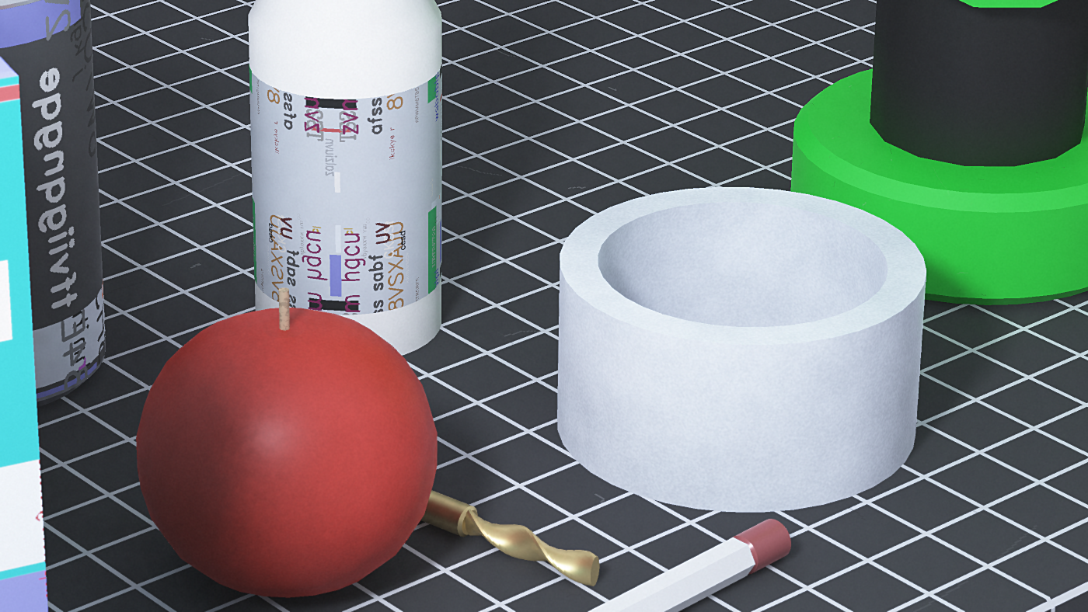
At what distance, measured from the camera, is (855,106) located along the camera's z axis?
1.077 m

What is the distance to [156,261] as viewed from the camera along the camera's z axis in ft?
3.466

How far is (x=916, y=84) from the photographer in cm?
103.7

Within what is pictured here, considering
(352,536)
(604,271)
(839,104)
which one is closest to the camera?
(352,536)

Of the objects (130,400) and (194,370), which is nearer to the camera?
(194,370)

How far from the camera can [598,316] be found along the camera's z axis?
3.033 feet

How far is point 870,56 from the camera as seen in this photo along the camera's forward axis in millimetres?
1205

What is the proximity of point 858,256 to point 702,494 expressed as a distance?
8.7cm

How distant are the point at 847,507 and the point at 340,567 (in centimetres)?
14.4

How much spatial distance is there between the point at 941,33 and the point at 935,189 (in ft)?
0.144

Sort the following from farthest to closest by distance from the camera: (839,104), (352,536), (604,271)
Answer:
(839,104)
(604,271)
(352,536)

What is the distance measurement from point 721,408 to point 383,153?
0.125 metres

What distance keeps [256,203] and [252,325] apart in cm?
13.1

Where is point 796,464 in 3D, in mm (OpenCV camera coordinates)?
(64, 40, 924)

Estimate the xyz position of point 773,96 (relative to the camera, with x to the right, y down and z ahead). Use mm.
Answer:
(74, -68, 1173)

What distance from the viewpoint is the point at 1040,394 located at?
989 millimetres

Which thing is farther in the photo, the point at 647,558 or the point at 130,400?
the point at 130,400

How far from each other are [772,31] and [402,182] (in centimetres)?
27.5

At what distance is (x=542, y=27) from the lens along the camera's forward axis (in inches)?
48.20

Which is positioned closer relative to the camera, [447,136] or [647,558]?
[647,558]

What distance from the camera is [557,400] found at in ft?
3.187

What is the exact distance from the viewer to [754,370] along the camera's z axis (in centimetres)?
91.0

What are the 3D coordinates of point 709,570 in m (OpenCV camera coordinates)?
(0.040, 0.065, 0.885)
